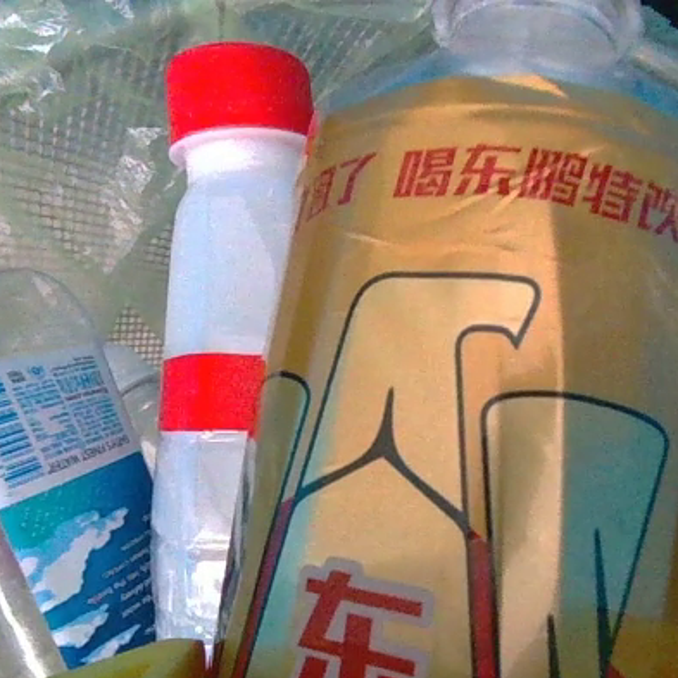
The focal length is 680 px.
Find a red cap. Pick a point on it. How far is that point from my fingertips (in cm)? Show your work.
Where the fingertips would meet: at (431, 671), depth: about 9.3 cm
Red cap: at (221, 85), depth: about 12.7 cm
Forward = object depth - fingertip depth = 12.7 - 9.3 = 3.4 cm
Right of the fingertips: about -3.9 cm
Down from the fingertips: about -9.8 cm
Total distance = sqrt(forward^2 + right^2 + down^2) = sqrt(3.4^2 + (-3.9)^2 + (-9.8)^2) = 11.1 cm
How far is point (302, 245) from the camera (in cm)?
8.3
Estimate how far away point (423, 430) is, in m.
0.071
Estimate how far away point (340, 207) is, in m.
0.080
